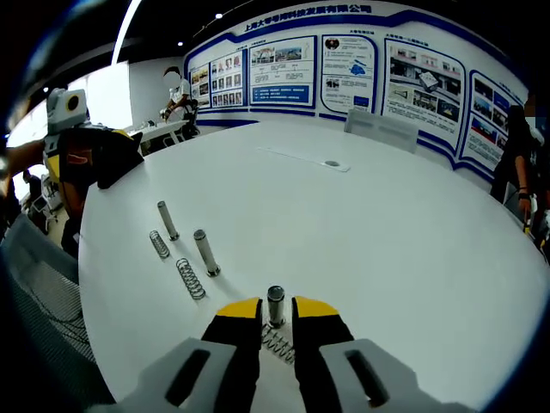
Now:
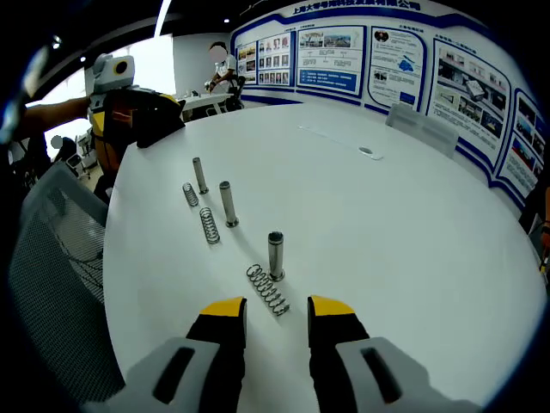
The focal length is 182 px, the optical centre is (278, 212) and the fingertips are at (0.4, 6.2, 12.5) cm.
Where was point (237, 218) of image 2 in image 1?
[218, 266]
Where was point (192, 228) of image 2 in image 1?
[170, 282]
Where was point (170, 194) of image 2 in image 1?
[139, 242]
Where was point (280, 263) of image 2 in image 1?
[281, 313]
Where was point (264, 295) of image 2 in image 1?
[266, 341]
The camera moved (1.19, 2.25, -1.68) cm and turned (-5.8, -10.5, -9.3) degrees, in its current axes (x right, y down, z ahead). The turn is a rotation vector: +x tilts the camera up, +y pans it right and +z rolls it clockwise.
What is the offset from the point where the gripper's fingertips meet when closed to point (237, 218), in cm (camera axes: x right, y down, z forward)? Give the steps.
In image 1: (218, 266)
Lens distortion: too large to triangulate
Estimated depth ≈ 22.2 cm
Right of the camera = (x - centre x) · depth / focal length = (237 - 278) · 22.2 / 182 = -5.0 cm
Down from the camera = (y - centre y) · depth / focal length = (218 - 212) · 22.2 / 182 = 0.7 cm
Offset = (right, down, depth) - fingertips = (-5.0, 0.7, 22.2) - (0.4, 6.2, 12.5) = (-5.4, -5.5, 9.7) cm
Between the fingers? no
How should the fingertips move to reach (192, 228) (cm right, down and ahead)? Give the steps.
In image 1: (170, 282)
Lens distortion: too large to triangulate
Estimated depth ≈ 21.1 cm
Right of the camera ≈ -10.9 cm
Down from the camera ≈ 2.0 cm
Offset = (right, down, depth) - fingertips = (-10.9, 2.0, 21.1) - (0.4, 6.2, 12.5) = (-11.3, -4.2, 8.6) cm
Between the fingers? no
